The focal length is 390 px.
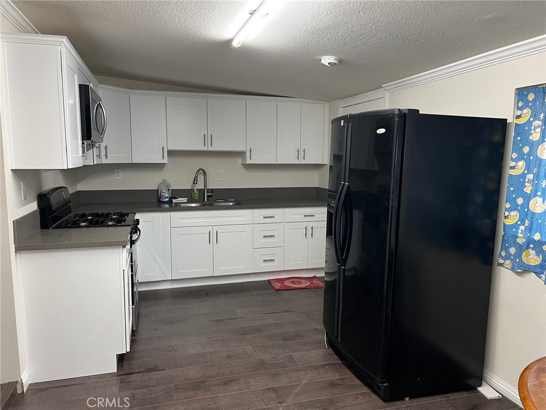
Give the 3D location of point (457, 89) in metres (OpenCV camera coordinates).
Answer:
(1.29, -0.81, 2.76)

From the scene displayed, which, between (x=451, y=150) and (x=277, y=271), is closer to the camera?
(x=451, y=150)

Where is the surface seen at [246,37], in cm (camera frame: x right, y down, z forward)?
(-17, -104, 243)

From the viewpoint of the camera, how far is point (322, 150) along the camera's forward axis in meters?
4.85

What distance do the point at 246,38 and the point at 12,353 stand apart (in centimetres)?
234

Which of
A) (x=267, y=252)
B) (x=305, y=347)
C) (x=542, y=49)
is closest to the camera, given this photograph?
(x=542, y=49)

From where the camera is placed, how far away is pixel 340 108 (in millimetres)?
4586

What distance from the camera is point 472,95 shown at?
263 cm

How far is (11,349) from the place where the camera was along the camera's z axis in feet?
7.47

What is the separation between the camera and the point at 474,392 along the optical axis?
245 centimetres

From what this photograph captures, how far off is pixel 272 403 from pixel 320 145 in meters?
3.23

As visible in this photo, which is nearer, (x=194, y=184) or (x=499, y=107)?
(x=499, y=107)

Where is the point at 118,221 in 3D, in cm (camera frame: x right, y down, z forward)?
(-121, 13, 309)

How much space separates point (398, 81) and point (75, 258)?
9.31 feet

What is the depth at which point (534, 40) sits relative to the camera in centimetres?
212

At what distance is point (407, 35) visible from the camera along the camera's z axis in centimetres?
227

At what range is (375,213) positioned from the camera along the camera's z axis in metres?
2.29

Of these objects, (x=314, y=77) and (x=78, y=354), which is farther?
(x=314, y=77)

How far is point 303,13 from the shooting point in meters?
2.07

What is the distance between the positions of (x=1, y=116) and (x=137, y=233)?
1407mm

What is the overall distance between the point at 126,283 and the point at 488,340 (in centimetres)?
240

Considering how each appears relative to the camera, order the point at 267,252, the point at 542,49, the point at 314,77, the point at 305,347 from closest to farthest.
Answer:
1. the point at 542,49
2. the point at 305,347
3. the point at 314,77
4. the point at 267,252

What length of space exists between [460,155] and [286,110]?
270 centimetres
